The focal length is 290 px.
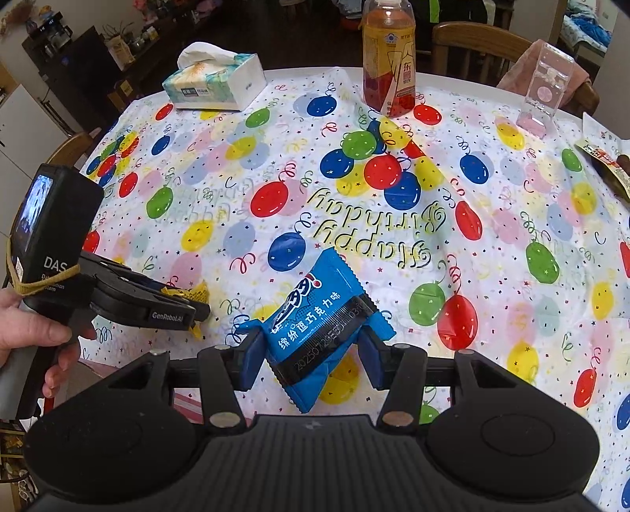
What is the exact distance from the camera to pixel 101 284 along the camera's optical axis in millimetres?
144

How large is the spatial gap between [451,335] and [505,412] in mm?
205

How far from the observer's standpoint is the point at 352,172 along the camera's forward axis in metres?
0.329

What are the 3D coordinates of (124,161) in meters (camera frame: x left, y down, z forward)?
(0.338, -0.183, 0.430)

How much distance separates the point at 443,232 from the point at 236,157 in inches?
10.91

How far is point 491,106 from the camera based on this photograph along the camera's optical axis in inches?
13.57

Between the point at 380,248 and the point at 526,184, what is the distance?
0.703 feet

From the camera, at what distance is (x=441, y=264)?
260mm

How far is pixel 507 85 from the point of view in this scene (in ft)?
1.703

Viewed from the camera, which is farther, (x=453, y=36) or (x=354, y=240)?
(x=453, y=36)

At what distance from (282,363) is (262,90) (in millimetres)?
452

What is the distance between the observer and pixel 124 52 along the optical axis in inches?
62.73

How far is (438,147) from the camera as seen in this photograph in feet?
1.065

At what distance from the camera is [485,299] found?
241 mm

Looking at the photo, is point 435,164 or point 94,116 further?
point 94,116

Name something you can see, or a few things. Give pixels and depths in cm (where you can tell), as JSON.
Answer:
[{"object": "balloon-print tablecloth", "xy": [276, 158], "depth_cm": 35.7}, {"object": "tissue box", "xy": [215, 85], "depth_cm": 36.5}, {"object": "dark snack wrapper", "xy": [606, 162]}, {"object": "yellow snack packet", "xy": [195, 294]}, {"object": "clear plastic stand", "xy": [545, 91]}, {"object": "orange drink bottle", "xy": [390, 59], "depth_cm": 27.5}]

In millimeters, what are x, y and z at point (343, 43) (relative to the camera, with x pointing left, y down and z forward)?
(-226, -1583, 1695)

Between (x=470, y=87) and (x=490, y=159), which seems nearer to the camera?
(x=490, y=159)
